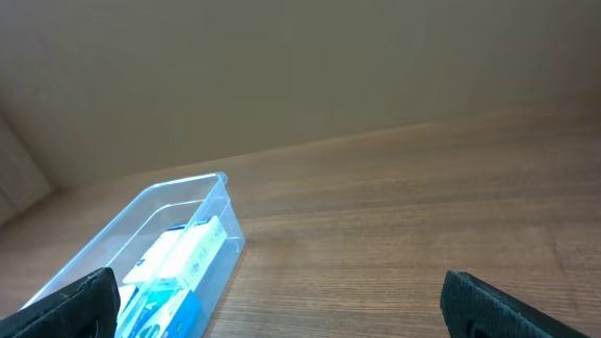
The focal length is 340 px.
The point at (538, 294) has a depth from the camera of 26.4 centimetres.
As for the point at (565, 205) and the point at (388, 103), the farther away is the point at (388, 103).
Relative to the camera, the point at (589, 158) sits at a depth of 37.9 centimetres.
The point at (124, 158) appears at a camera distance of 81.8 centimetres.
